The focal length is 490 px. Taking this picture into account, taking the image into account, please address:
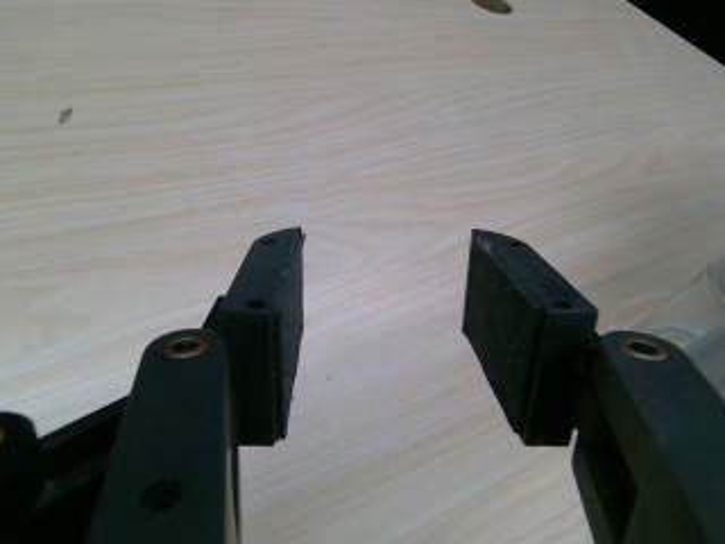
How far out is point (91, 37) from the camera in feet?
1.088

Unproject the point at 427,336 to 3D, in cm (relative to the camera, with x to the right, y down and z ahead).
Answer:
(3.2, 3.2, 24.3)

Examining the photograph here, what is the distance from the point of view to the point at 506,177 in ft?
1.121

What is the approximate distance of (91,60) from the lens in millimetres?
317

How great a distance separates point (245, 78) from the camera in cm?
34.3

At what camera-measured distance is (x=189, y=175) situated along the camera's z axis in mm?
273

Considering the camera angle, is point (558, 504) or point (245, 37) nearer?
point (558, 504)

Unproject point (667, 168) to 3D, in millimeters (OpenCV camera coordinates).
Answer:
(248, -84, 403)

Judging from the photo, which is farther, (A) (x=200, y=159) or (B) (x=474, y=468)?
(A) (x=200, y=159)

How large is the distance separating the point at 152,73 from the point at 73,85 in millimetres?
49

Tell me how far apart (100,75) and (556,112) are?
0.349 m

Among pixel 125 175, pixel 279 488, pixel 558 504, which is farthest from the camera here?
pixel 125 175

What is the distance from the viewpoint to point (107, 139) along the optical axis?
27.6 centimetres

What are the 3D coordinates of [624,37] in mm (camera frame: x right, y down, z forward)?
(303, -272, 572)

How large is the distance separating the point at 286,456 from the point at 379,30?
380 millimetres

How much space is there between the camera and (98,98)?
0.295m

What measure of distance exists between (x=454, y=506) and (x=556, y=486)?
0.162 ft

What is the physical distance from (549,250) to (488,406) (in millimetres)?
123

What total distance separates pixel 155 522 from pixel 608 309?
0.289m

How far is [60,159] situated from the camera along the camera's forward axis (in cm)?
25.8

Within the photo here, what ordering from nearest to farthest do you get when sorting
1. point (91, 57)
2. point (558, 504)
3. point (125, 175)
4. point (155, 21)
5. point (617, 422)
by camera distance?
point (617, 422), point (558, 504), point (125, 175), point (91, 57), point (155, 21)

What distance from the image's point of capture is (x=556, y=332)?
0.264 ft

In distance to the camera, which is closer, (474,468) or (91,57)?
(474,468)
